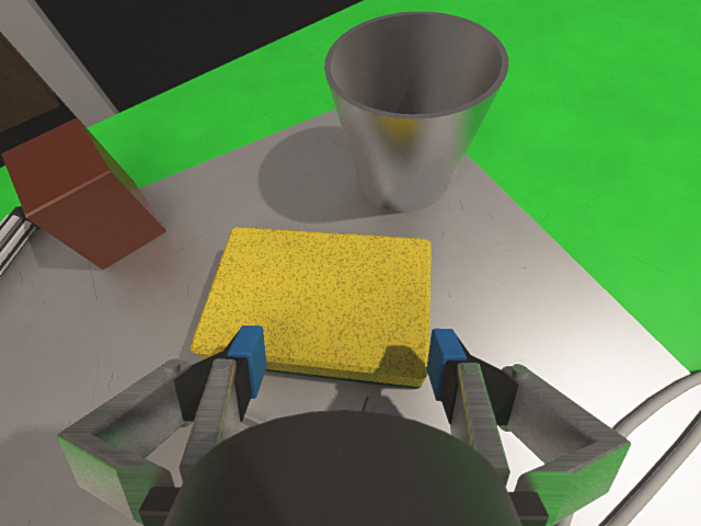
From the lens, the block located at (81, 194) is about 17.4 centimetres away.
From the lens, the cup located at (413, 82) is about 20.8 centimetres away.
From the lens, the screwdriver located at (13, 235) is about 21.7 centimetres away.
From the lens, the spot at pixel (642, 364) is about 16.3 centimetres away.
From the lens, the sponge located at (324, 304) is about 16.0 centimetres away.
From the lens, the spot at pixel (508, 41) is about 30.1 centimetres away.
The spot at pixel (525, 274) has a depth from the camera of 19.0 centimetres.
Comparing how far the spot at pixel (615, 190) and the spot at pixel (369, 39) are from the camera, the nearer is the spot at pixel (369, 39).
